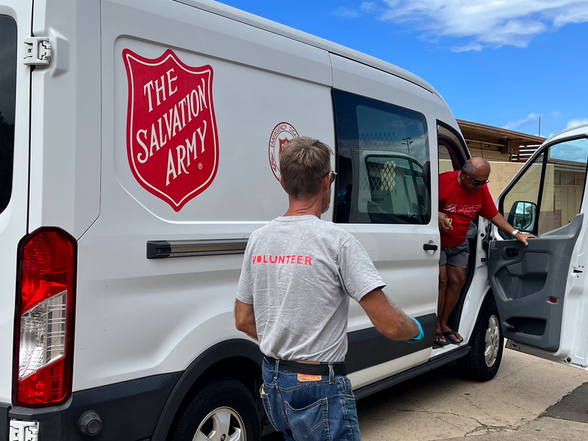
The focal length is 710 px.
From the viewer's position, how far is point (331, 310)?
2446 mm

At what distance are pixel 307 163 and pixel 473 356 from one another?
4.56 m

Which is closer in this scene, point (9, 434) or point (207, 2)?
point (9, 434)

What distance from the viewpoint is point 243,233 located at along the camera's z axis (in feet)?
11.7

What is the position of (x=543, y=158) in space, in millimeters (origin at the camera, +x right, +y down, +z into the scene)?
(2016, -506, 6083)

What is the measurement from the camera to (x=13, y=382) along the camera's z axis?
2.52 metres

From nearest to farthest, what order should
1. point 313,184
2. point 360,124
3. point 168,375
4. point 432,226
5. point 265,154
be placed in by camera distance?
1. point 313,184
2. point 168,375
3. point 265,154
4. point 360,124
5. point 432,226

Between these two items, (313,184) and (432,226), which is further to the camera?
(432,226)

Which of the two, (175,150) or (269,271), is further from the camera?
(175,150)

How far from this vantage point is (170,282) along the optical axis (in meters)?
3.10

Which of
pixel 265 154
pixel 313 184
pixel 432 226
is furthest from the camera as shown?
pixel 432 226

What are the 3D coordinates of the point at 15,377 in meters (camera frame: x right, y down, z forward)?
(-1.03, 0.58, 2.53)

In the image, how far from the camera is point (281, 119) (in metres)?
3.82

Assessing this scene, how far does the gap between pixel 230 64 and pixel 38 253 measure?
4.74ft

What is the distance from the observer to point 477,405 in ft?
19.4

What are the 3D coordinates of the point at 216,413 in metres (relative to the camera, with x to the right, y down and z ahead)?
(-0.37, 0.92, 3.37)

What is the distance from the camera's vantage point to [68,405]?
2.59 meters

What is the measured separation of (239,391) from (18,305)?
132 cm

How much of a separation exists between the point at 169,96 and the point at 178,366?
3.90 feet

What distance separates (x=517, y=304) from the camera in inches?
236

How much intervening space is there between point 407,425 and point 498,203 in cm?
216

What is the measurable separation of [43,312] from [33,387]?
0.28m

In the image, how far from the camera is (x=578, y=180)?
5.64 meters
